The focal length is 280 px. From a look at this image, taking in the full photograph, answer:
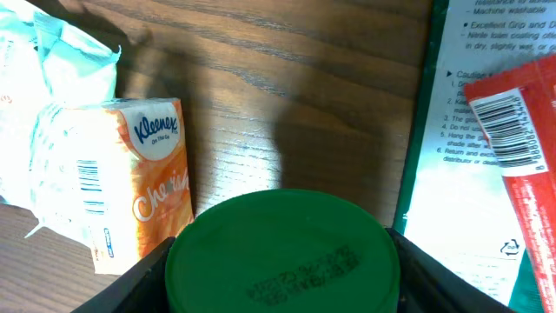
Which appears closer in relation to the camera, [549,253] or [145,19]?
[549,253]

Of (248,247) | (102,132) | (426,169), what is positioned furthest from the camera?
(426,169)

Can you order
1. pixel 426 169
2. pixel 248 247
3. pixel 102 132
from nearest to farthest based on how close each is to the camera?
pixel 248 247 → pixel 102 132 → pixel 426 169

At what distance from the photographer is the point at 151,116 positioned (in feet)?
0.397

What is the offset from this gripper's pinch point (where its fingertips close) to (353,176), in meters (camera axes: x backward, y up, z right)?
(-0.045, 0.024, 0.039)

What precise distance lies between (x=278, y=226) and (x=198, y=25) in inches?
4.23

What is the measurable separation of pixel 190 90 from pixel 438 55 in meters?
0.115

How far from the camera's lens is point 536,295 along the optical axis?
0.124 metres

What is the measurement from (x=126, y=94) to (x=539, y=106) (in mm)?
186

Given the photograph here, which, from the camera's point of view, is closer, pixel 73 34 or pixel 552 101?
pixel 552 101

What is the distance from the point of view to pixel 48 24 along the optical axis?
13.8cm

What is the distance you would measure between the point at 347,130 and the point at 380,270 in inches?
2.99

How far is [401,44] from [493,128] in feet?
0.162

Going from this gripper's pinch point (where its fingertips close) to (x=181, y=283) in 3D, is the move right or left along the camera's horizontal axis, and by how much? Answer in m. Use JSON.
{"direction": "left", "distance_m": 0.023}

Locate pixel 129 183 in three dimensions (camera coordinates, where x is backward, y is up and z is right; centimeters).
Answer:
(-11.0, -1.1, -5.7)

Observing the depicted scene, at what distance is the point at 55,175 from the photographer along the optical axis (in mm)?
147

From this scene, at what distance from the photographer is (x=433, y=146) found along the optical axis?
4.73 inches

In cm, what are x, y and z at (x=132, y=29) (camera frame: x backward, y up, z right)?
(-14.5, 6.6, -7.4)

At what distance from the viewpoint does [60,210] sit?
0.503ft

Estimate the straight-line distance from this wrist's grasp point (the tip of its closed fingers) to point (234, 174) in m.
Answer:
0.067

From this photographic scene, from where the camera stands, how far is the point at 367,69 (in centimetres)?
12.6

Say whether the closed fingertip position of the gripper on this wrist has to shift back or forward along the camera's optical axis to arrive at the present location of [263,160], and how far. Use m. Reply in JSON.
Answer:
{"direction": "forward", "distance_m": 0.053}

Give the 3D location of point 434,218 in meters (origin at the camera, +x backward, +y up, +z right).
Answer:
(-0.128, -0.029, 0.073)

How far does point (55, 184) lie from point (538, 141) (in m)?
0.217

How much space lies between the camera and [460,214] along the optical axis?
4.89 inches

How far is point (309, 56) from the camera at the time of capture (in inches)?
5.13
